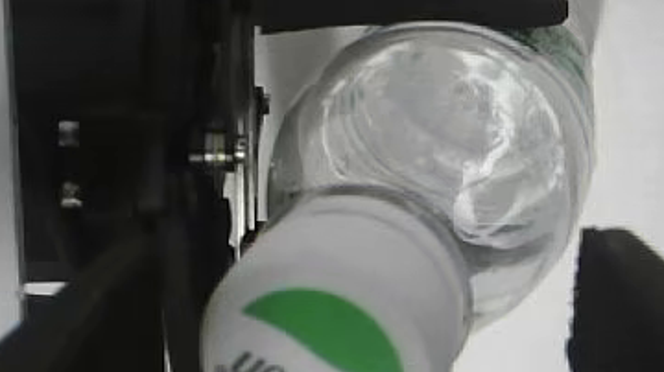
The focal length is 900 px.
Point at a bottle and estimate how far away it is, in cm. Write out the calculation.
Location: (430, 172)
Edge pixels: (269, 184), (531, 290)
Apparent span = sqrt((531 - 269)^2 + (290 - 184)^2) = 283 px
Physical span ≈ 5.6 cm
Depth = focal length * physical span / apparent span = 900 * 5.6 / 283 = 17.8 cm
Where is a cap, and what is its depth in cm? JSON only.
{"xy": [334, 328], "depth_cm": 11.2}
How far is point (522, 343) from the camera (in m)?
0.309
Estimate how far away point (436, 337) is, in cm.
11.4
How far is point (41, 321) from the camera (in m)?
0.094
